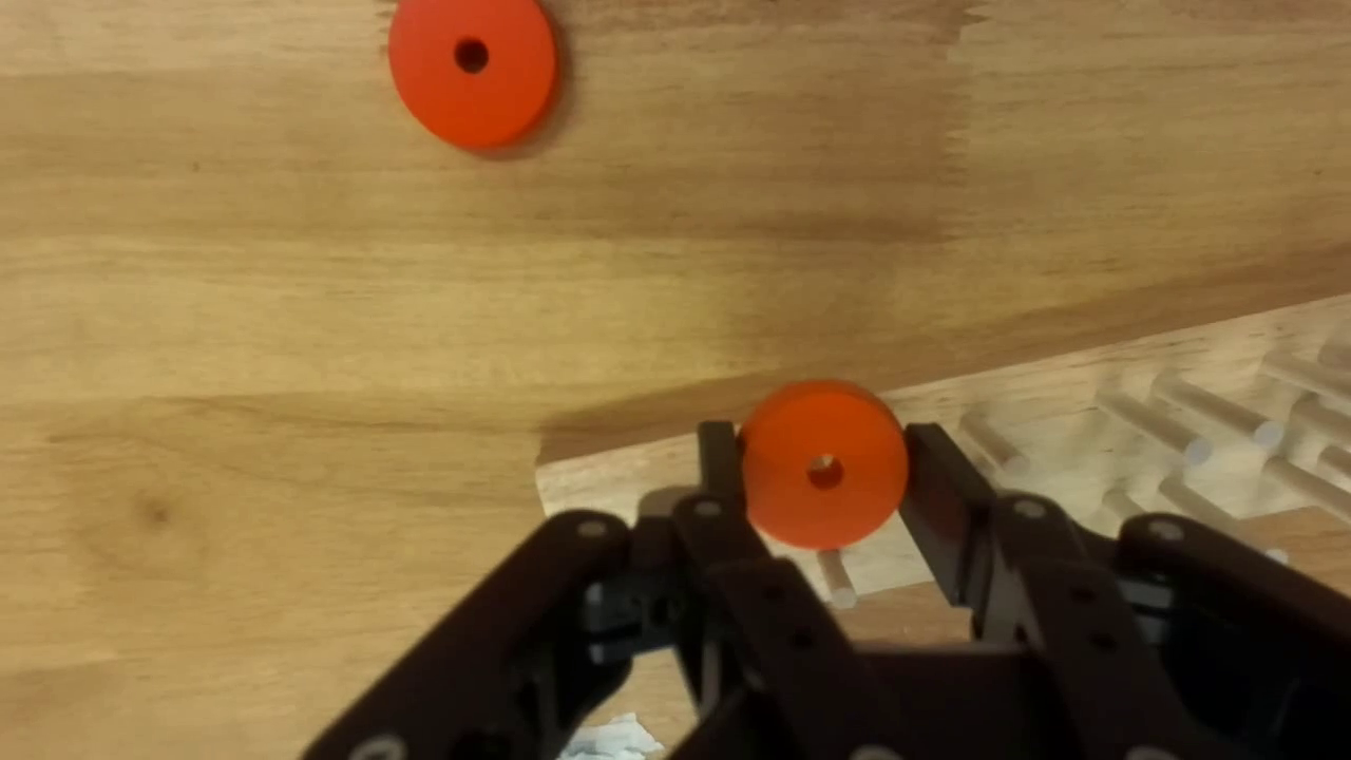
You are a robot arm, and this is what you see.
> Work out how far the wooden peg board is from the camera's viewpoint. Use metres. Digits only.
0.192
